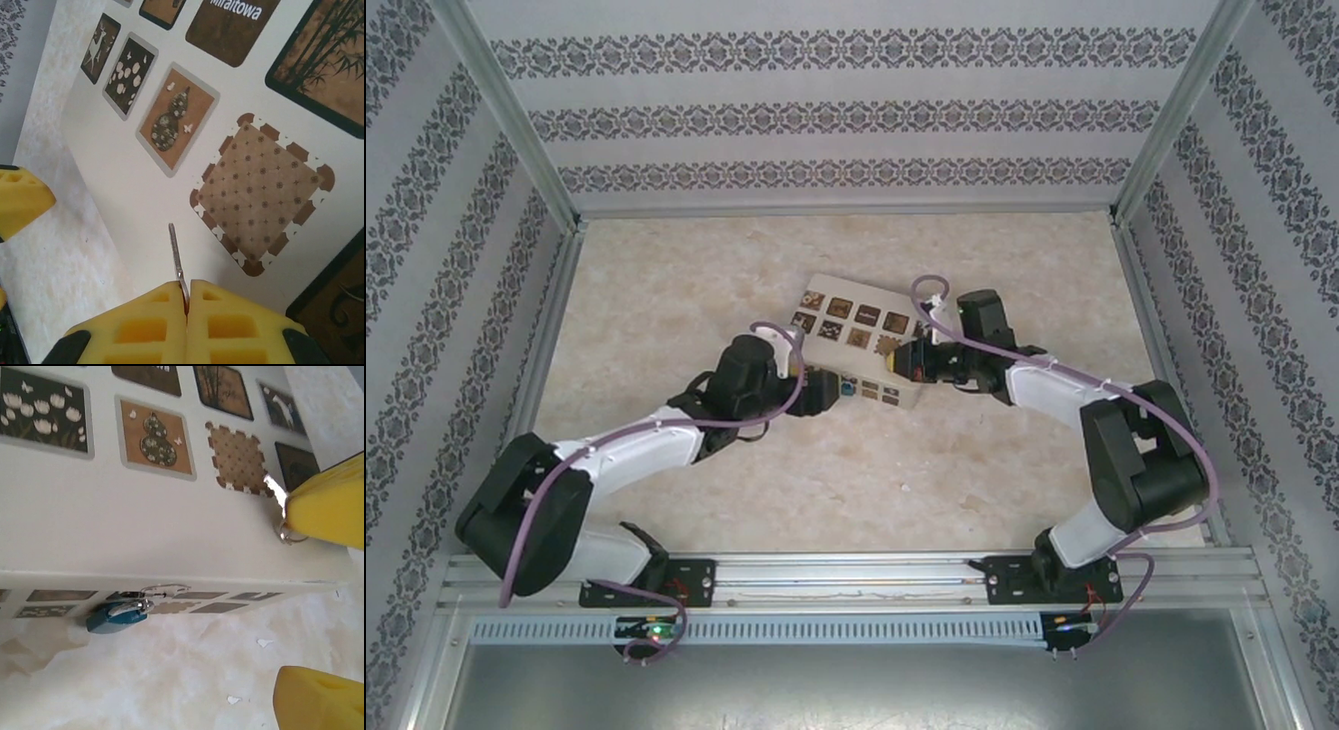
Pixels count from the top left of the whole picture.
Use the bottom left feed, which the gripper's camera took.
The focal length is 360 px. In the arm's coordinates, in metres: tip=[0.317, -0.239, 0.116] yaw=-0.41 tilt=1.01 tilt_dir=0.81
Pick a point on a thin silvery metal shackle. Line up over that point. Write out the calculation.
Thin silvery metal shackle: pixel (126, 606)
Going straight down, the gripper lands at: (33, 703)
Offset right in the picture: about 0.026 m
Offset up in the picture: about 0.041 m
Picture right, in the arm's axes = (cos(yaw), sin(yaw)) = (cos(-0.41), sin(-0.41)) = (0.917, -0.399)
Picture up, in the arm's axes = (-sin(yaw), cos(yaw)) = (0.399, 0.917)
Move = offset right * picture right + offset up * picture up = 0.026 * (0.917, -0.399) + 0.041 * (0.399, 0.917) = (0.040, 0.027) m
New position = tip + move = (0.317, -0.239) + (0.040, 0.027) = (0.357, -0.212) m
Distance to move = sqrt(0.040^2 + 0.027^2) = 0.048 m
Lined up before the move (within 0.02 m)? 0.048 >= 0.02, so no
